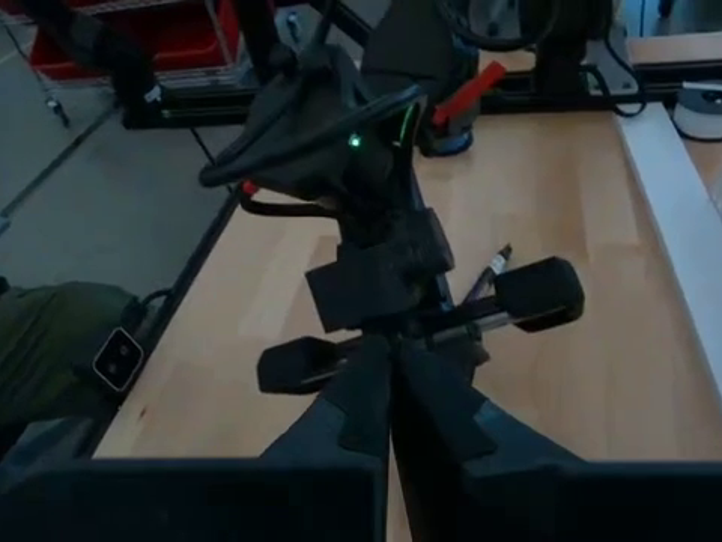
depth check: the point at <292, 187> beyond the point at <322, 237>? Answer: No.
Say whether the point at <594, 175> is located less than 200 millimetres from the camera that shot this. Answer: No.
depth from camera for the point at <224, 66>
(in mm) Tell me briefly. Answer: Close to 2221 millimetres.
Estimate depth: the point at <620, 82>. (in mm) Tell me briefly. Answer: Roughly 562 millimetres.
